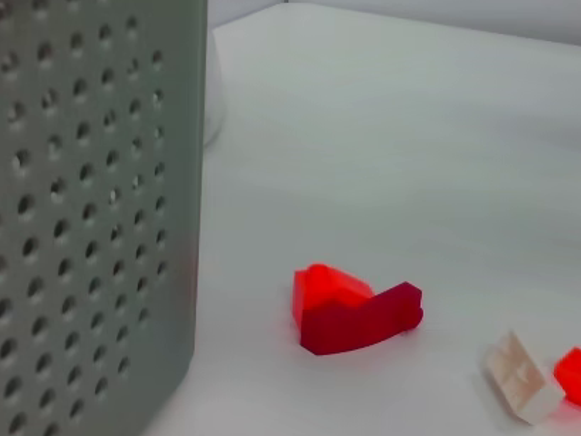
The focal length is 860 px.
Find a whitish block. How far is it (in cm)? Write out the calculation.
Location: (531, 392)
Edges: (503, 395), (537, 367)
Apparent size = sqrt((537 - 503)^2 + (395 - 367)^2) = 44 px
True size ≈ 1.5 cm
Depth = focal length * true size / apparent size = 860 * 1.5 / 44 = 29.3 cm
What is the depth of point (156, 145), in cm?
22.9
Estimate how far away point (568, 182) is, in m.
0.476
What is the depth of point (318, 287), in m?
0.324
